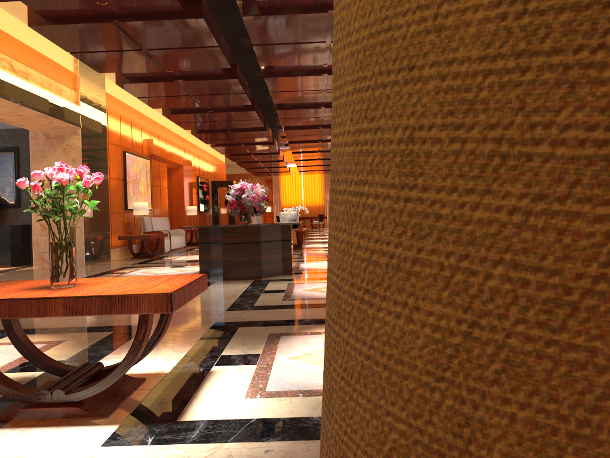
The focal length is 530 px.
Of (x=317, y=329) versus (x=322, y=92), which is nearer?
(x=317, y=329)

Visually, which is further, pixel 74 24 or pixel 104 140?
pixel 104 140

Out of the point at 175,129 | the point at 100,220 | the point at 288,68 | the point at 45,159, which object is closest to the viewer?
the point at 288,68

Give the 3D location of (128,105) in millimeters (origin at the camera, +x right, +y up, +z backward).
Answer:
(-4523, 3152, -13504)

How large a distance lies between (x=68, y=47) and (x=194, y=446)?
6.85 metres

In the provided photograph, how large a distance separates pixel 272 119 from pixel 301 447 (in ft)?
54.8

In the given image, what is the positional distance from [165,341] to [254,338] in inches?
23.8

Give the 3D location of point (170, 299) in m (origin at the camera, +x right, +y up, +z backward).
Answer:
(-0.55, -0.29, -2.18)

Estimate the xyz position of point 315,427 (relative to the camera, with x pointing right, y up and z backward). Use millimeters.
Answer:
(42, -775, -2110)

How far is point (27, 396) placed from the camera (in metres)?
2.36

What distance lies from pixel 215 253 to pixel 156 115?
9.95 meters

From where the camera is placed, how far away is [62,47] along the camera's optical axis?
7245 mm

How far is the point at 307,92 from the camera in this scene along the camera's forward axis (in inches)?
412

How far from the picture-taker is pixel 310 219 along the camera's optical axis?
29.8 metres

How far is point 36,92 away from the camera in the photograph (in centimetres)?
882

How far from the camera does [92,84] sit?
36.4 feet

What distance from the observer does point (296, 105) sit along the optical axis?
12141mm

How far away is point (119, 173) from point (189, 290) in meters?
11.1

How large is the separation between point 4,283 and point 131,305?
40.9 inches

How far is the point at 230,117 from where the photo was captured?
42.0ft

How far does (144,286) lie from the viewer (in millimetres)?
2427

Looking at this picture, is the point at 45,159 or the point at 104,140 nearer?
the point at 45,159

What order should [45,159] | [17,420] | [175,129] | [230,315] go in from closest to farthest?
[17,420] < [230,315] < [45,159] < [175,129]
